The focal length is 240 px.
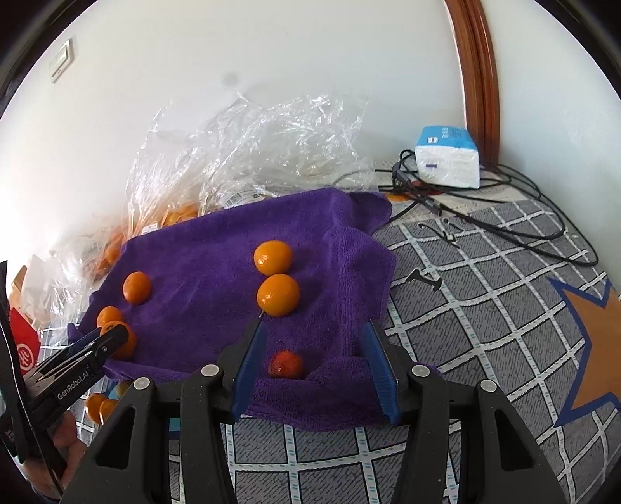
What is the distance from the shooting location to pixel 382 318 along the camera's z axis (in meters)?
0.152

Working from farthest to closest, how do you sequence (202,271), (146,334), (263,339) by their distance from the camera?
(202,271) > (146,334) > (263,339)

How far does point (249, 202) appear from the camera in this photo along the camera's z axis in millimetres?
269

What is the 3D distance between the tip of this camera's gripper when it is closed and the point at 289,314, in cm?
5.6

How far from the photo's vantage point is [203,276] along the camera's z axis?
240 millimetres

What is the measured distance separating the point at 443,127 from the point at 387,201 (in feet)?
0.734

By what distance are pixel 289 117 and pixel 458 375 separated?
324mm

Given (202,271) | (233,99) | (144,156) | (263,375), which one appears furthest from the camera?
(233,99)

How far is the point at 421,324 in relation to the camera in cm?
14.9

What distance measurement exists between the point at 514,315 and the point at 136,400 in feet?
0.716

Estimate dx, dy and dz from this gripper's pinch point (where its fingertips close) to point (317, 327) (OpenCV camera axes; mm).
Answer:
(1, 9, 40)

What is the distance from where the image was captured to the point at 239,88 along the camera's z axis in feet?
0.981

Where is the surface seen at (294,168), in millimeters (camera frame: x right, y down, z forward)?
(-30, -137, 324)

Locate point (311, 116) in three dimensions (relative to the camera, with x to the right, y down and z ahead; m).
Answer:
(-0.004, -0.185, 0.260)

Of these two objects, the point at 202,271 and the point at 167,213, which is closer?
the point at 202,271

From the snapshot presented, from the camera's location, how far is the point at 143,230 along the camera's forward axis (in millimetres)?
333

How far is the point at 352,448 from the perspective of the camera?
105mm

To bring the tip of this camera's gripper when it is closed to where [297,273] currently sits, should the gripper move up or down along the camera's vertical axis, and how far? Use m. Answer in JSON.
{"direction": "up", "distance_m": 0.028}

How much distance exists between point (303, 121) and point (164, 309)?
0.279m

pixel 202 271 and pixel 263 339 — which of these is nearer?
pixel 263 339

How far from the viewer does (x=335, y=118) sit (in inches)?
10.23

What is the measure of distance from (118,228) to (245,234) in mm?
331

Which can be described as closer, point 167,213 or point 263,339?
point 263,339

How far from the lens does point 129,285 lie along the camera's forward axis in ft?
0.724

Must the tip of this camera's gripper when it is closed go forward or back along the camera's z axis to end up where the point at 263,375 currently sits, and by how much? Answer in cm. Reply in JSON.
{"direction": "forward", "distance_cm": 1.9}

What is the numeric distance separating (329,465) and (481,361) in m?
0.108

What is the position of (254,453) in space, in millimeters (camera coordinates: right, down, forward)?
(-38, 118, 112)
